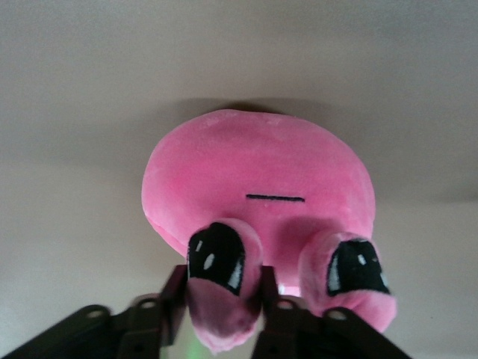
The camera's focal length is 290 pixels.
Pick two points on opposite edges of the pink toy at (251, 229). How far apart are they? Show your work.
Actual span ≈ 14.6 cm
Opposite edges: (171, 246), (374, 205)
Apparent span = sqrt((374 - 171)^2 + (246 - 205)^2) = 207 px
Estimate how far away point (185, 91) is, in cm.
26.4
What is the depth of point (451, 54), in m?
0.247
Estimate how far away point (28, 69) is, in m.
0.253
